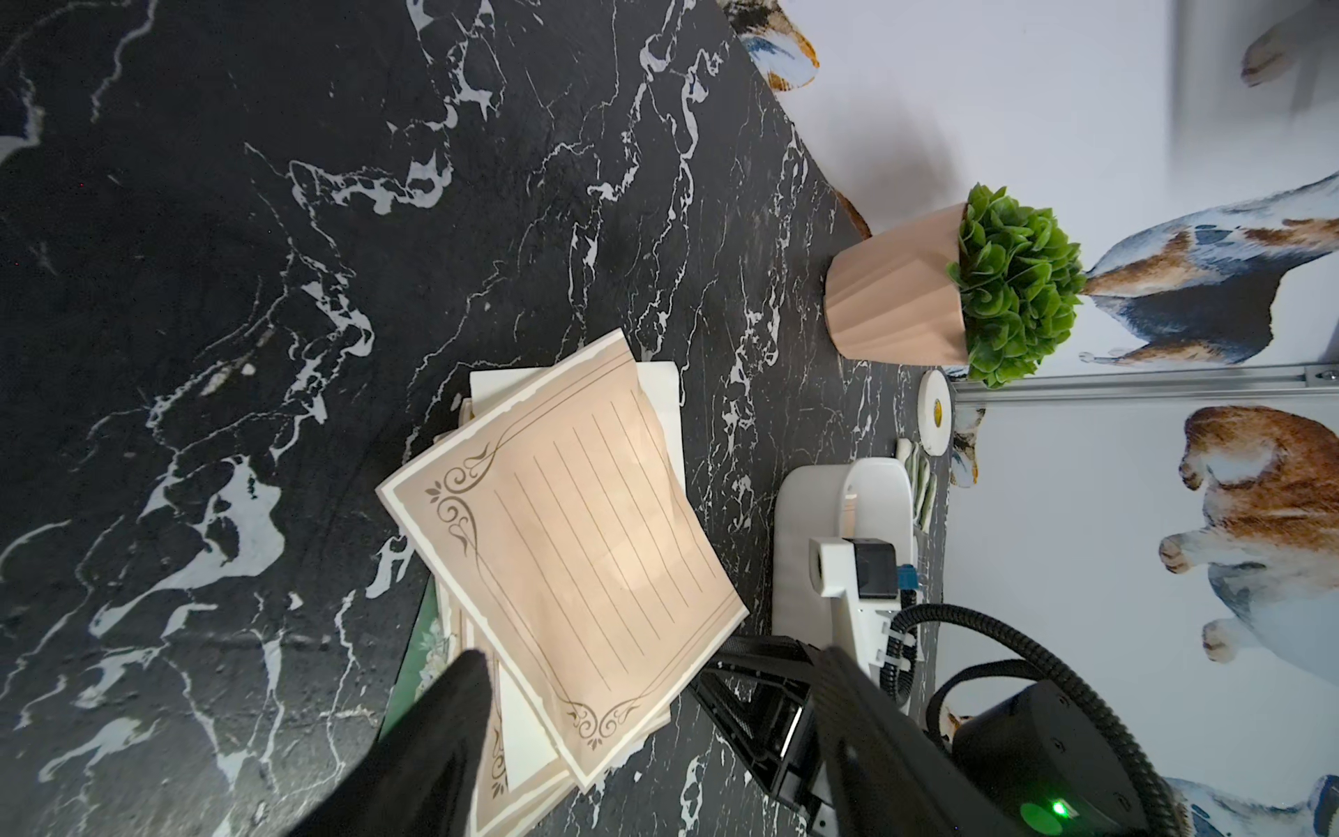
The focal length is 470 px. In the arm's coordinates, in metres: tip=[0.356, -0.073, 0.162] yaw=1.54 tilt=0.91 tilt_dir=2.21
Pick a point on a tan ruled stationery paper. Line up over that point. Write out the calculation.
Tan ruled stationery paper: at (541, 510)
Spot straight below the gripper: (426, 558)
Offset right in the image ≈ 0.048 m
Offset up in the image ≈ 0.012 m
Image right, in the arm's axes = (cos(yaw), sin(yaw)) = (cos(1.54), sin(1.54)) = (0.031, 1.000)
Image up, in the arm's axes = (-sin(yaw), cos(yaw)) = (-1.000, 0.031)
Move = offset right × image right + offset up × image up = 0.048 × (0.031, 1.000) + 0.012 × (-1.000, 0.031) = (-0.011, 0.048) m
Goal = tip + move = (0.356, -0.073) + (-0.011, 0.048) = (0.345, -0.025) m
Length of the move = √((-0.011)² + 0.048²) = 0.049 m
Lined up to begin with (within 0.02 m)? 0.049 ≥ 0.02, so no
